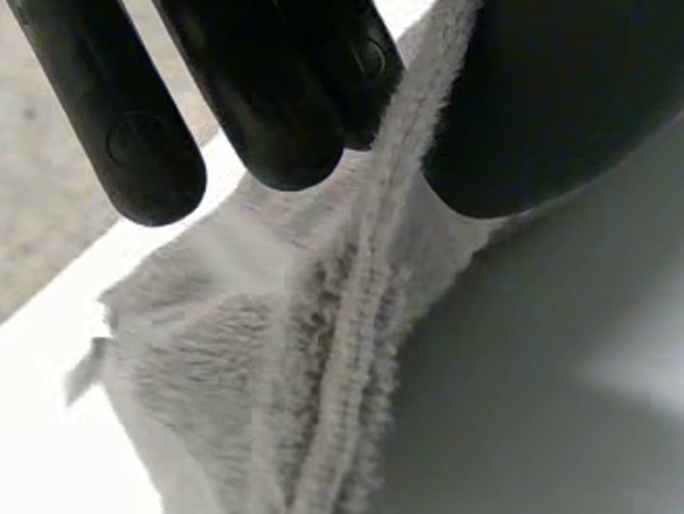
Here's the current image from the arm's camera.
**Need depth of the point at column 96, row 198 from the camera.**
61 centimeters

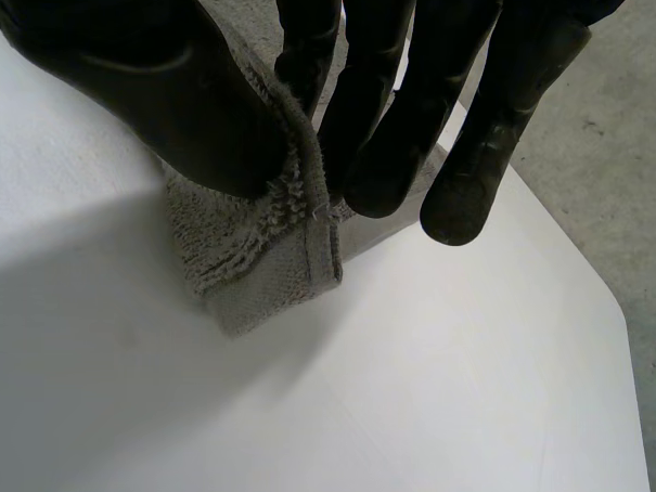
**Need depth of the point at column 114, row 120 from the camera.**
18 centimeters

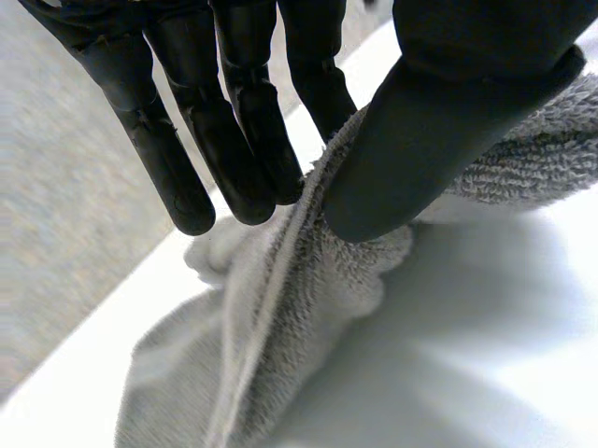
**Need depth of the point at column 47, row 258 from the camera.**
64 centimeters

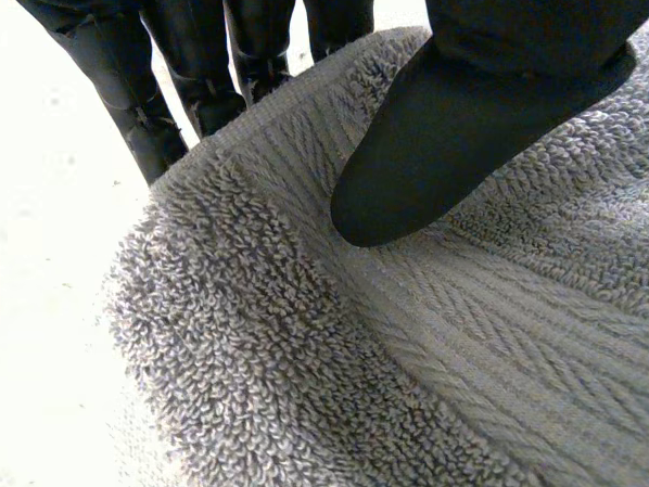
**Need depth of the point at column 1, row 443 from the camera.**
43 centimeters

